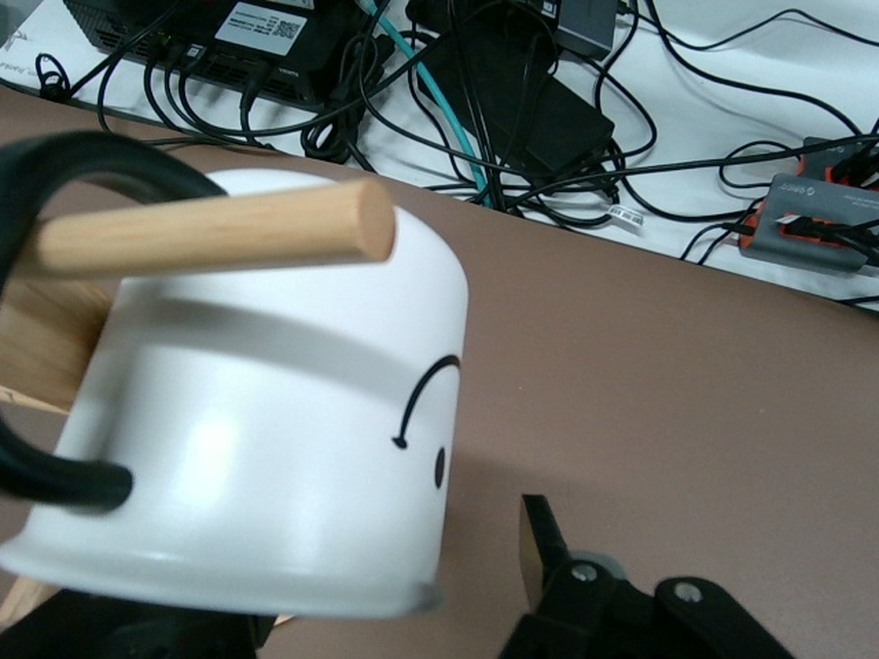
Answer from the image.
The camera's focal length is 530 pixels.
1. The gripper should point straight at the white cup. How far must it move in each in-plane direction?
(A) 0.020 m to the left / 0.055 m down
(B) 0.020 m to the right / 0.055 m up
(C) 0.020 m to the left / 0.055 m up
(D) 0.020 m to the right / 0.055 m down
C
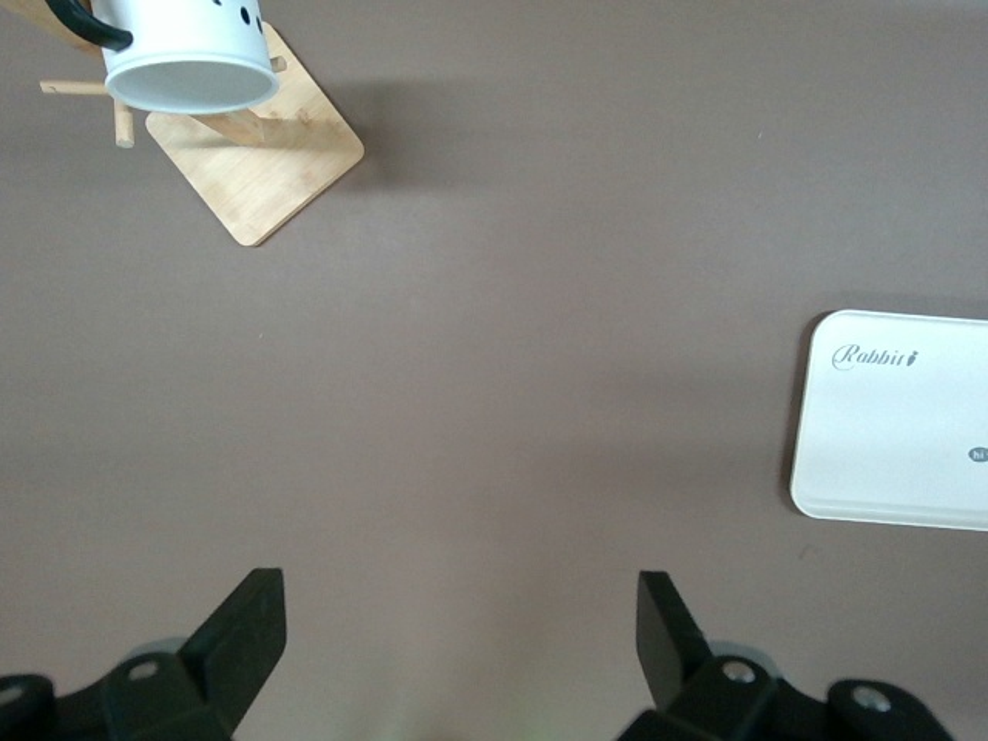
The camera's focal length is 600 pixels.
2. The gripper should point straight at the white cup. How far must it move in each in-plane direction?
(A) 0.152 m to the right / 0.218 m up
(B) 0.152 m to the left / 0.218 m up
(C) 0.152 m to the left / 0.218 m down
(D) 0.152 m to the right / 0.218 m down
B
